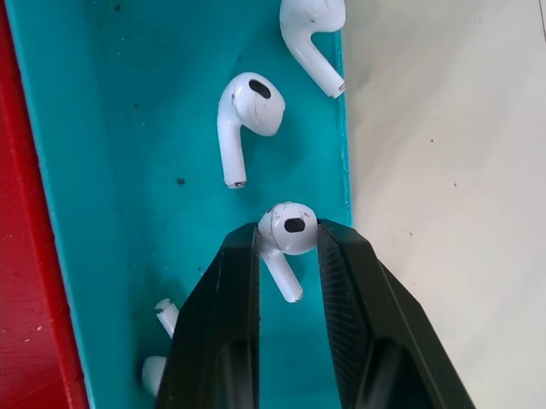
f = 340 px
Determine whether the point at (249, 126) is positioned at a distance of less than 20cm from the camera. Yes
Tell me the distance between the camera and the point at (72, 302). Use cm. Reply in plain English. The depth of the point at (72, 302) is 9.0cm.
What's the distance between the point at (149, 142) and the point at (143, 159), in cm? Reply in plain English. Taking depth into account, the point at (149, 142) and the point at (143, 159) are 0.7cm apart.
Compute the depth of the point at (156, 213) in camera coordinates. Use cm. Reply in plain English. The point at (156, 213) has a depth from the camera of 13.5cm.
